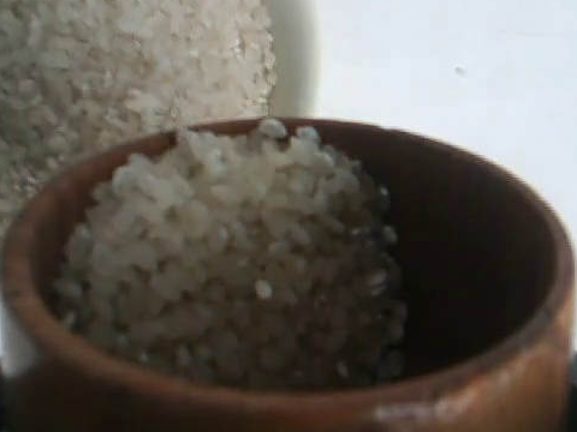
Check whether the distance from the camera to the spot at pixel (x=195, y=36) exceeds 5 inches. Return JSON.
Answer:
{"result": true}
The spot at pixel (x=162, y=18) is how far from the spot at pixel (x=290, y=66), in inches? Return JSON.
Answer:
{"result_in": 1.5}
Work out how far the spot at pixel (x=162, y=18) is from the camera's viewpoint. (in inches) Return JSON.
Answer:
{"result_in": 6.2}
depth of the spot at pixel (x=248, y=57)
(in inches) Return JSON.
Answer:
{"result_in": 6.7}
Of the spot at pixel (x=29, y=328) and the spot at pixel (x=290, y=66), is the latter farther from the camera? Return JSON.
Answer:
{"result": true}
